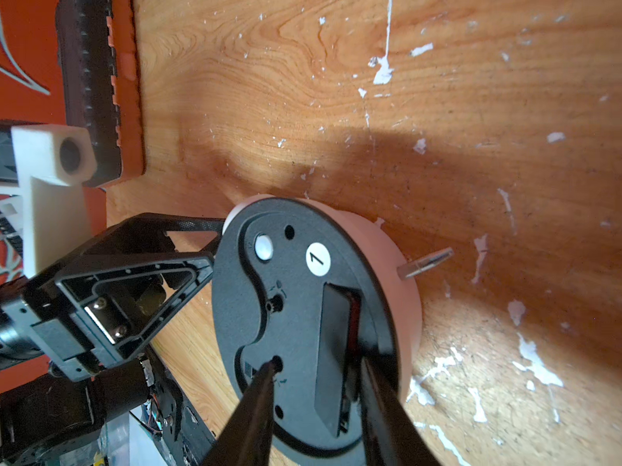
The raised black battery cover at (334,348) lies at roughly 10 centimeters from the camera.
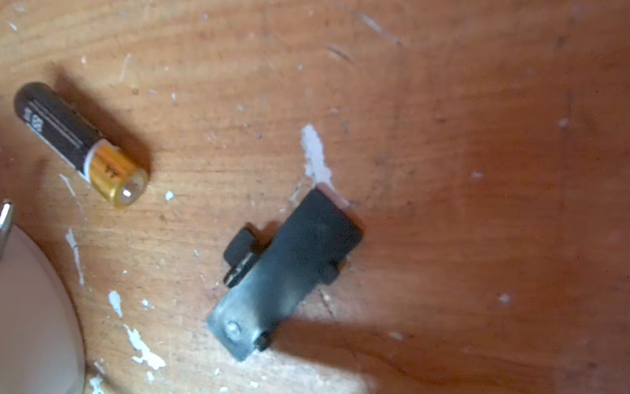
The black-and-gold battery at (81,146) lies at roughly 10 centimeters from the camera.
